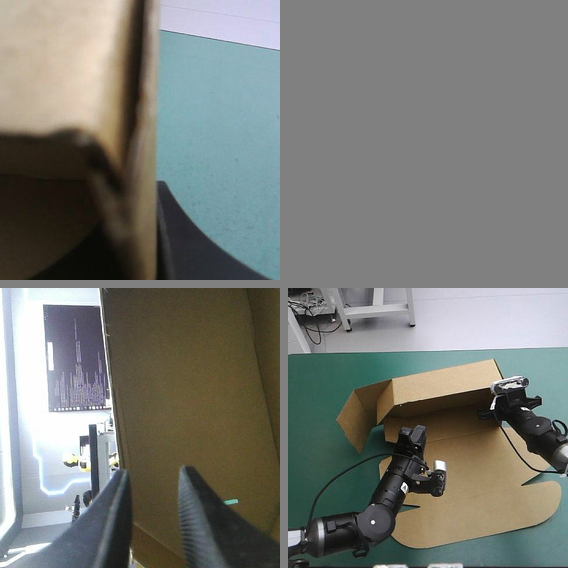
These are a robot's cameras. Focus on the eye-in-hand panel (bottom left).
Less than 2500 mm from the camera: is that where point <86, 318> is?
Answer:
Nope.
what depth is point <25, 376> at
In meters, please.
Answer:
About 4.529 m.
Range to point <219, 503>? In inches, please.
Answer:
About 3.4 in.
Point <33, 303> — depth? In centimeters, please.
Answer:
About 417.0 cm.
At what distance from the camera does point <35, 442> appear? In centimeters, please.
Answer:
About 480.2 cm.
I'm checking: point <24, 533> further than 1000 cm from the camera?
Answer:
Nope.
